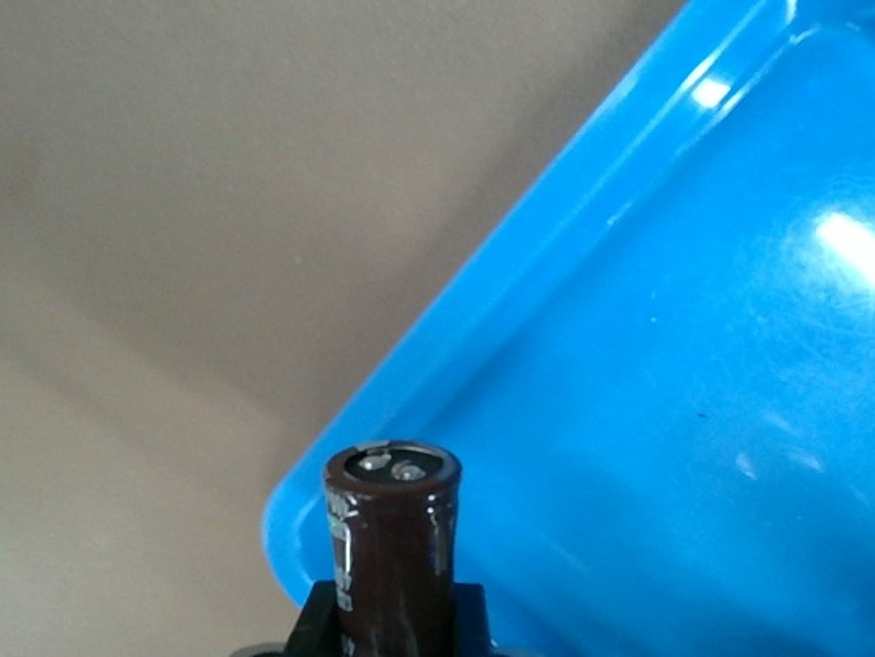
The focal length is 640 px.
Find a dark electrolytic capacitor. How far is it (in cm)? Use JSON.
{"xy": [389, 488], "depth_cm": 12.7}
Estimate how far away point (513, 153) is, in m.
0.187
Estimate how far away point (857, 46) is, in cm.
15.4
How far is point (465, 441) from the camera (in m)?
0.221
